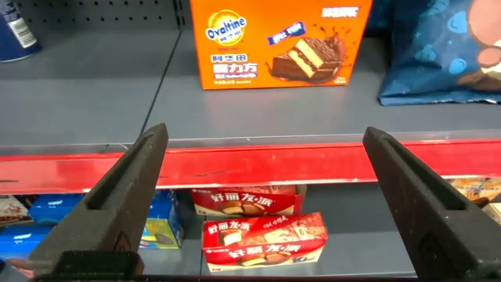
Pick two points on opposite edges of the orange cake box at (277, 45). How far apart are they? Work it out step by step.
Real span ≈ 17.8 cm
Edge pixels: (195, 45), (359, 45)
Span in the image = 359 − 195 = 164 px
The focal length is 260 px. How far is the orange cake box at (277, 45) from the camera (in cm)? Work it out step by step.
Depth = focal length × real span ÷ span in the image = 260 × 17.8 ÷ 164 = 28.2 cm
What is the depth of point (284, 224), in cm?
51.4
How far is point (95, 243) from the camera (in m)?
0.064
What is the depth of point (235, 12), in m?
0.252
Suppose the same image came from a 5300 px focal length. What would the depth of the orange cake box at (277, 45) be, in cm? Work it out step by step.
Depth = focal length × real span ÷ span in the image = 5300 × 17.8 ÷ 164 = 575.2 cm
